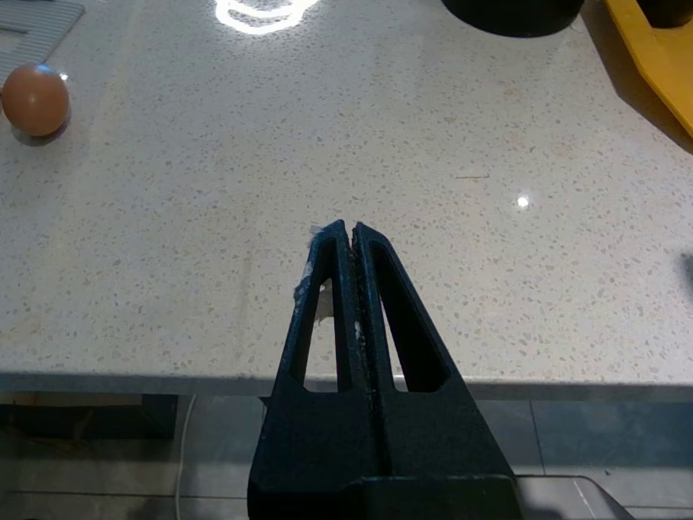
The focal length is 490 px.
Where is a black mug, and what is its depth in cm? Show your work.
Pixel: (511, 8)
Opposite edges: (447, 8), (579, 8)
Span in pixels = 579 - 447 = 132 px
Physical span ≈ 11.6 cm
Depth = focal length · physical span / span in pixels = 490 · 11.6 / 132 = 43.1 cm
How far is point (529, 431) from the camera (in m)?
1.07
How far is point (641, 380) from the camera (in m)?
0.28
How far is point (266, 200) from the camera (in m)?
0.35
